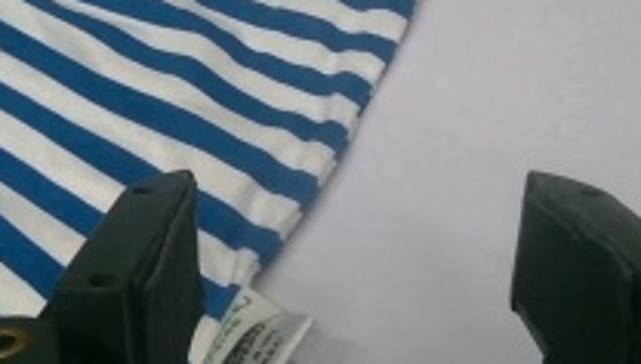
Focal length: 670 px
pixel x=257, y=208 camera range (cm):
16.7
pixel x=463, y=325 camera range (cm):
14.7
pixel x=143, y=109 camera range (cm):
19.1
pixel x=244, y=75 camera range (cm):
20.0
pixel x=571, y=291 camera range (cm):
8.7
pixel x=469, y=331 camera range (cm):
14.6
